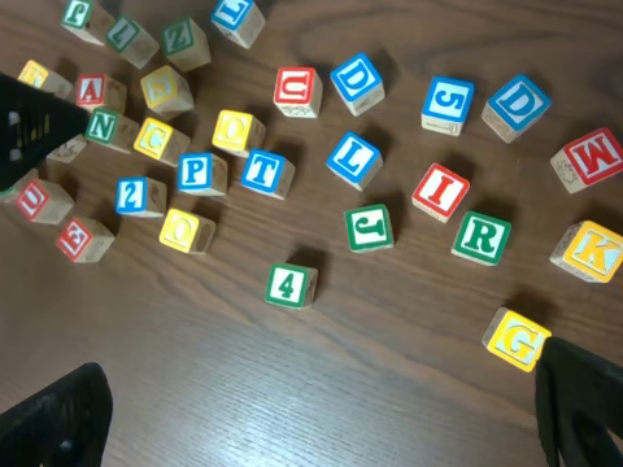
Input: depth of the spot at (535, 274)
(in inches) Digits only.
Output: 11.8
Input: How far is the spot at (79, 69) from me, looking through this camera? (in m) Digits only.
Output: 0.422
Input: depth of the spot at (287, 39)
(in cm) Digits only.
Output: 36.6
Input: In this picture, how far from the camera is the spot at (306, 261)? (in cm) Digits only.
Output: 34.3
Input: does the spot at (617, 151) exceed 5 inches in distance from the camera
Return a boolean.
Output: True
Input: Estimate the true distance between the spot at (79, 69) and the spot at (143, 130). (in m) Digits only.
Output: 0.136
